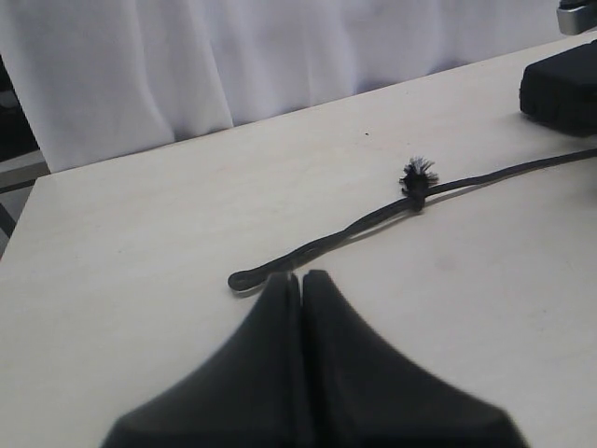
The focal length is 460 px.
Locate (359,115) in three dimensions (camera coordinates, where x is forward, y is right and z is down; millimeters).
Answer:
(607, 83, -116)

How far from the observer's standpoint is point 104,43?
55.8 cm

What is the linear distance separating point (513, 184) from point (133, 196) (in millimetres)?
405

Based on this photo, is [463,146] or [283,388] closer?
[283,388]

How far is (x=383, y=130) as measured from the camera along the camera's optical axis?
1.836ft

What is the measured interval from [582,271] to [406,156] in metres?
0.216

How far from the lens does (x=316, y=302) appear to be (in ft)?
0.315

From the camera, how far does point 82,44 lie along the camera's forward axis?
552mm

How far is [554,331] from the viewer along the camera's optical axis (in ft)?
0.977

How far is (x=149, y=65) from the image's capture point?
59.0 cm

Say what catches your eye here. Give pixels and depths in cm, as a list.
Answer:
- knot (417, 178): 45.4 cm

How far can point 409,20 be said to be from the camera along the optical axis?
0.668m

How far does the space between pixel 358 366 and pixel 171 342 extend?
0.303m

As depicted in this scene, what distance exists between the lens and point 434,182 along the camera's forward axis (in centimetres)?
45.4

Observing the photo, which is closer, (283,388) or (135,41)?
(283,388)

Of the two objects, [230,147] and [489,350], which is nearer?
[489,350]

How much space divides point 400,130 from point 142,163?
1.087 feet

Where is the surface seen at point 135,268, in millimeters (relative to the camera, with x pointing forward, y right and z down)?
(425, -149, 60)
